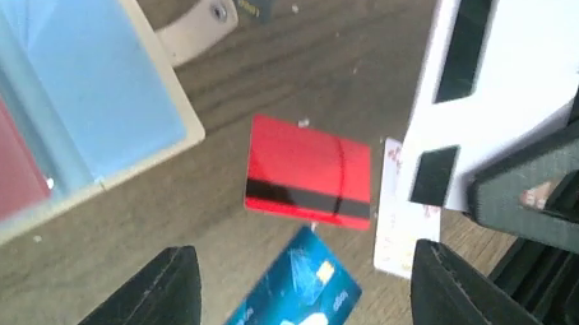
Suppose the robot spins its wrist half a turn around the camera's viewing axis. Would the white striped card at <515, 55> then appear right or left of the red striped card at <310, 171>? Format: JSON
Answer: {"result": "left"}
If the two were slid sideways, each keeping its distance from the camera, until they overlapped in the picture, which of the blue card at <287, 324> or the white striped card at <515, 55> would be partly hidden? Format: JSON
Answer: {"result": "the blue card"}
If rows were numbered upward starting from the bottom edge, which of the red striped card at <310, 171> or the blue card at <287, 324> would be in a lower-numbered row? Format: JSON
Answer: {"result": "the blue card"}
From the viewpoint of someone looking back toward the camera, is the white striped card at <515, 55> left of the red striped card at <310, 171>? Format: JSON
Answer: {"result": "yes"}
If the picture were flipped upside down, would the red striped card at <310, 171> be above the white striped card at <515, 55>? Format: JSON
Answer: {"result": "yes"}
